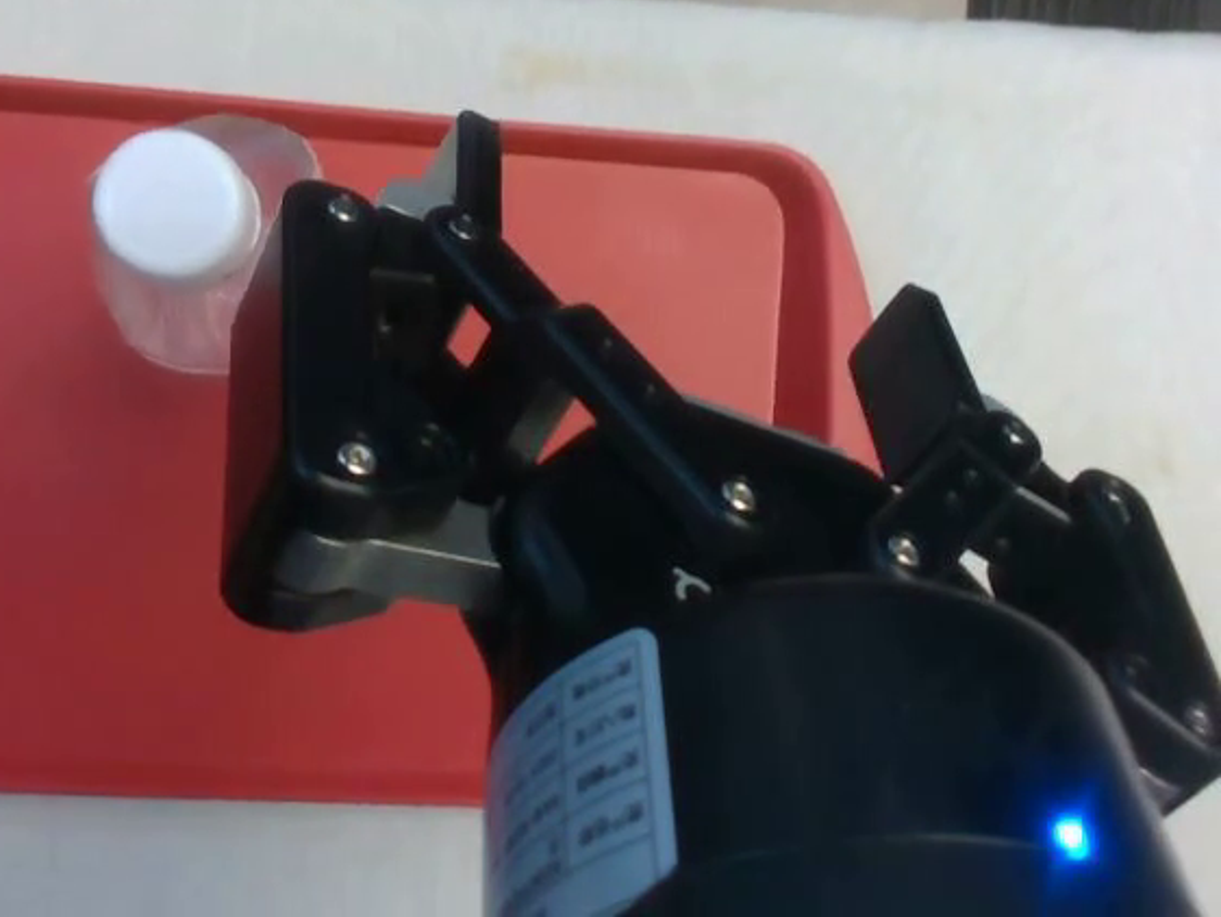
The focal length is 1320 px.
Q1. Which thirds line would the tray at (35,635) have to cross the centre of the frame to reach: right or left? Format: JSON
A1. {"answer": "right"}

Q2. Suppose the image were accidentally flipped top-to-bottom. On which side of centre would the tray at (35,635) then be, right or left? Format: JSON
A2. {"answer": "left"}

